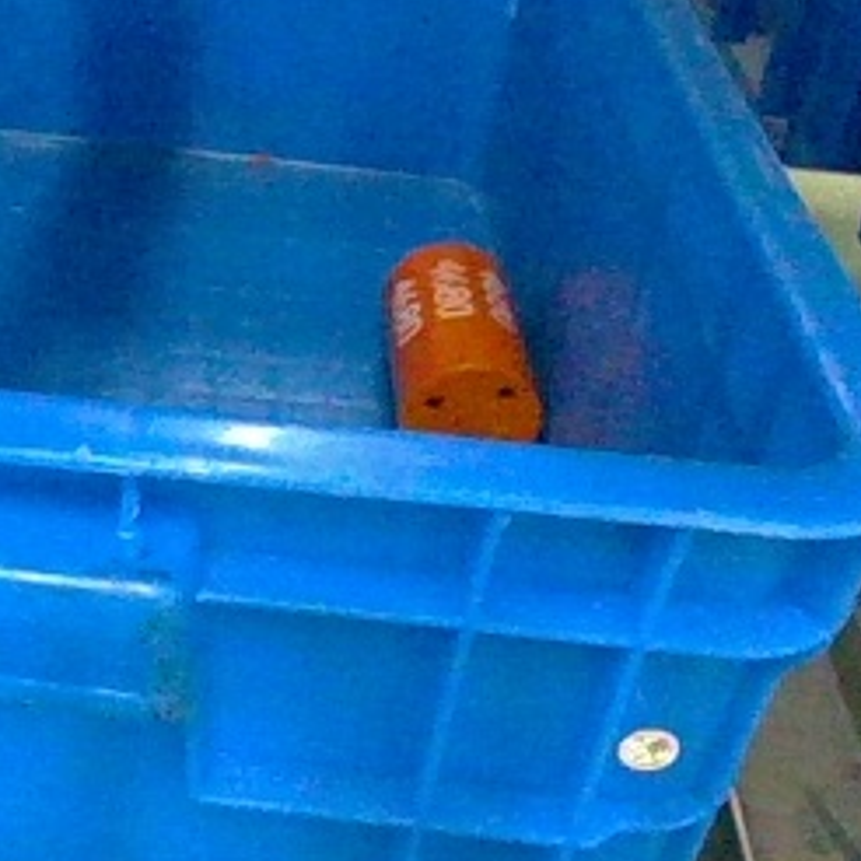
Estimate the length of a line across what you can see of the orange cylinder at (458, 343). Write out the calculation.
Physical size ~ 4.3 cm
Edges: (390, 352), (519, 337)
Apparent size = sqrt((519 - 390)**2 + (352 - 337)**2) = 130 px
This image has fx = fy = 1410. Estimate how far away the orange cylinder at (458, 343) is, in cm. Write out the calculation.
Depth = focal length * physical size / apparent size = 1410 * 4.3 / 130 = 46.6 cm
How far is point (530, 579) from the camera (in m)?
0.208
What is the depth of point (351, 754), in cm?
23.5
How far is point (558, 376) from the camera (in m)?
0.434
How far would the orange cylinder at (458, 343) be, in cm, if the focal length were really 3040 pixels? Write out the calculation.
Depth = focal length * physical size / apparent size = 3040 * 4.3 / 130 = 100.6 cm
